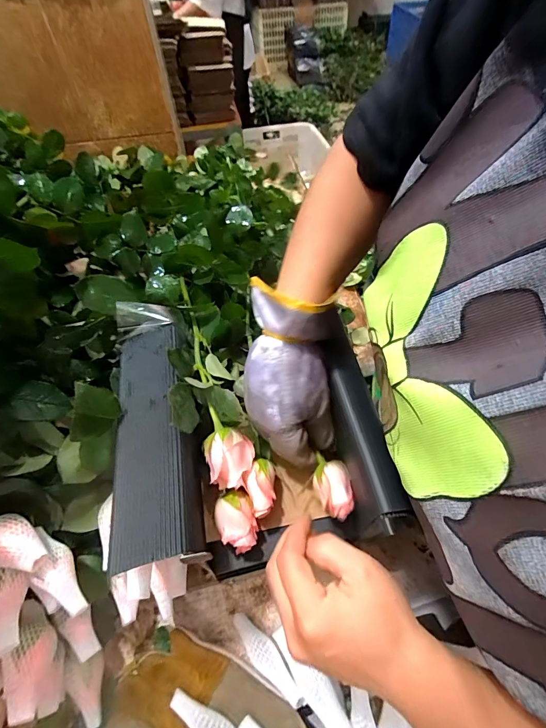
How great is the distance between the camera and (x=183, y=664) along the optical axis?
368mm

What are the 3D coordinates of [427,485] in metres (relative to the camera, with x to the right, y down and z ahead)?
(0.082, 0.064, 0.193)

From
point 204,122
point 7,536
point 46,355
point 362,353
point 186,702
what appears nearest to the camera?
point 7,536

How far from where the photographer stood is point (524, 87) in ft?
0.526

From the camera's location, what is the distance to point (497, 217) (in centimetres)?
16.2

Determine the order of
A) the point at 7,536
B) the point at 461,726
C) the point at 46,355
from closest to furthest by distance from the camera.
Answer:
the point at 461,726
the point at 7,536
the point at 46,355

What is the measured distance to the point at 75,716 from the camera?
1.210ft

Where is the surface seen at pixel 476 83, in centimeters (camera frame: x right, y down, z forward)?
(10.5, -14.5, 17.6)

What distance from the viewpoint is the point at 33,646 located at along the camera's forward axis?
0.321 meters

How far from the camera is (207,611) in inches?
16.15

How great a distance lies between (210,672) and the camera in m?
0.368

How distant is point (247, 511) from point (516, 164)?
313mm

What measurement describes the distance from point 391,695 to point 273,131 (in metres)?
2.302

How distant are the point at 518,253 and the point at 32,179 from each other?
0.587 m

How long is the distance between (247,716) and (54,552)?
0.753 ft

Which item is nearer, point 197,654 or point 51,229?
point 197,654

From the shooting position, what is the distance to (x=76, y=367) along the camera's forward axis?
1.454ft

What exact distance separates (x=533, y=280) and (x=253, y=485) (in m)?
0.268

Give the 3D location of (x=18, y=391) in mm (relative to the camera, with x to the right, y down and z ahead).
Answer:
(-242, 24, 354)

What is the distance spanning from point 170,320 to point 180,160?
2.465 ft

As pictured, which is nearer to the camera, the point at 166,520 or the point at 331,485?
the point at 166,520

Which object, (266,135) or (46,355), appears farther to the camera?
(266,135)

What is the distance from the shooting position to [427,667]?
0.218 meters
